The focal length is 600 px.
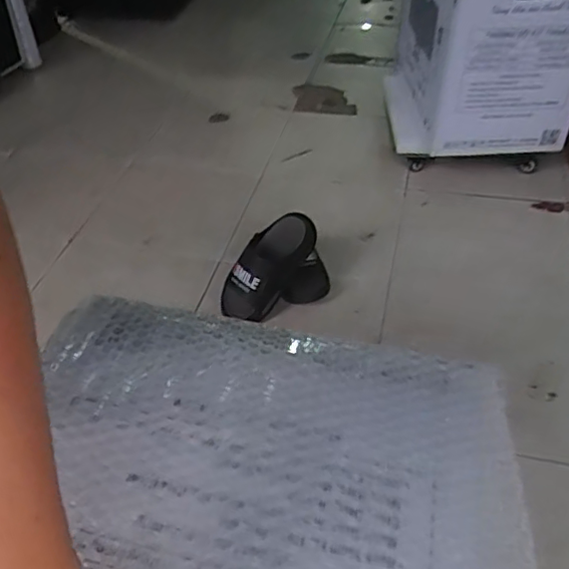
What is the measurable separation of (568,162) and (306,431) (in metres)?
1.623

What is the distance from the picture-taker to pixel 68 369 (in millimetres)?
430

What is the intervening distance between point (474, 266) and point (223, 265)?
61.7 cm

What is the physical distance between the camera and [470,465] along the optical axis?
1.267 feet

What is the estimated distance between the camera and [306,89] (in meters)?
2.070

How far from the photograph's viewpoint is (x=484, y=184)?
5.509 feet

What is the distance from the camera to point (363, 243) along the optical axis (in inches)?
58.43

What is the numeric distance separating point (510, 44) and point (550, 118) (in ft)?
0.724

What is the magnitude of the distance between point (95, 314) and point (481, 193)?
1.356 metres

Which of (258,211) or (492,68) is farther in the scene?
(258,211)

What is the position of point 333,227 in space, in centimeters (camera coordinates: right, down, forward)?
(12.3, -14.3, 158.9)

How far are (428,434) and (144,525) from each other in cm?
19.3

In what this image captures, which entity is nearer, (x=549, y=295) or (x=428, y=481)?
(x=428, y=481)

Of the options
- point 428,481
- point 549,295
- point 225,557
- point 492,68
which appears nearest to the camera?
point 225,557

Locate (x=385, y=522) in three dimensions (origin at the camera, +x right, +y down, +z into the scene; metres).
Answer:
(0.060, 0.142, 0.354)

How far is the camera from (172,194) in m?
1.653

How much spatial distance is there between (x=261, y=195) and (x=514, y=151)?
669mm

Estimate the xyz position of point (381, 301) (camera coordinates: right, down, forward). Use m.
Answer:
(0.219, 0.042, 1.404)

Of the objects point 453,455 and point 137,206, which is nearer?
point 453,455

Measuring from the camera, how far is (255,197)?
1784 millimetres

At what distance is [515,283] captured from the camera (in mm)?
1297

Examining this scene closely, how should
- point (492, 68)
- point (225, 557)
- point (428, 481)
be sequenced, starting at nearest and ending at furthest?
point (225, 557), point (428, 481), point (492, 68)

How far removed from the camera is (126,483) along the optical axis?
359 mm
